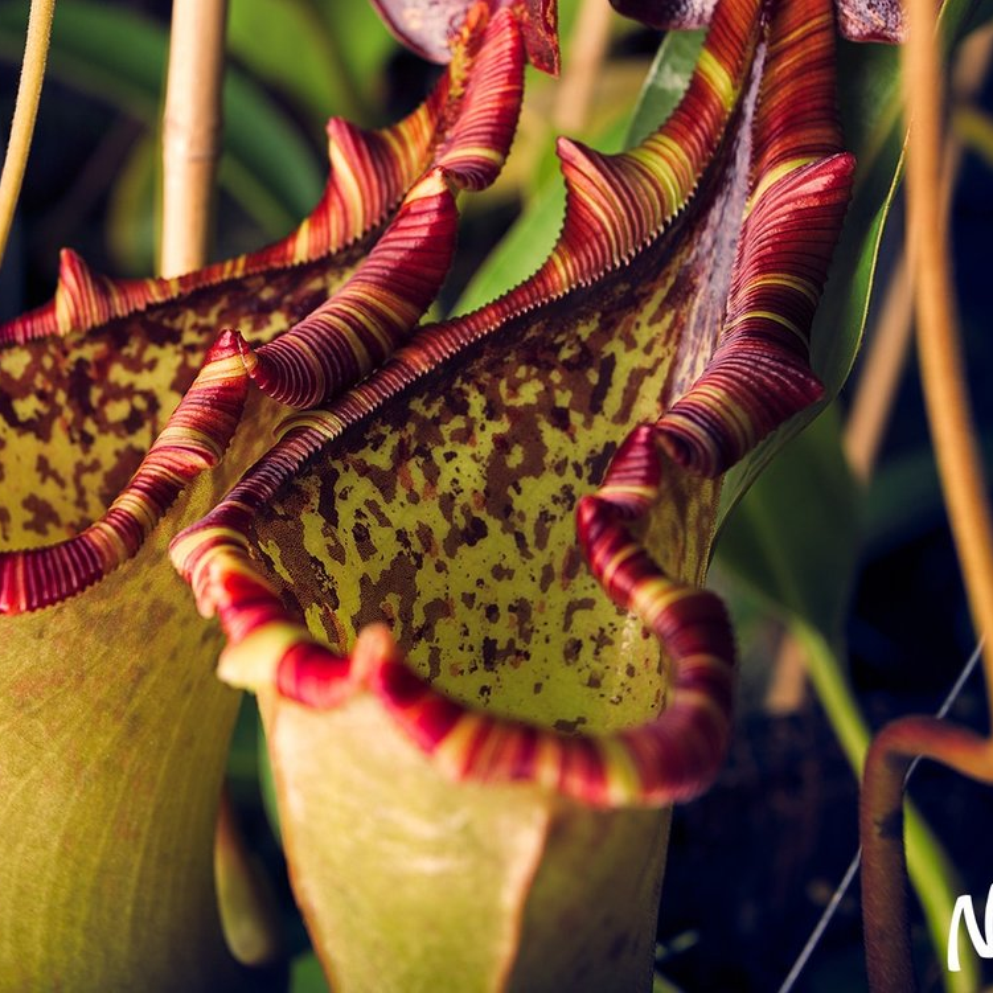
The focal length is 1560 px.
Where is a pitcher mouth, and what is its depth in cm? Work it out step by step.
Pixel: (589, 475)
Edges: (380, 704), (831, 24)
Size in pixels = sqrt((831 - 380)^2 + (704 - 24)^2) = 816 px
Real size ≈ 10.4 cm
Distance from the camera = focal length * real size / size in pixels = 1560 * 10.4 / 816 = 19.9 cm
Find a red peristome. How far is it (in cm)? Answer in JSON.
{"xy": [635, 470], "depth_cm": 17.7}
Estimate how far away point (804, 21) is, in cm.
20.6
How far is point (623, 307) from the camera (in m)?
0.208
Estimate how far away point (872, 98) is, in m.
0.214
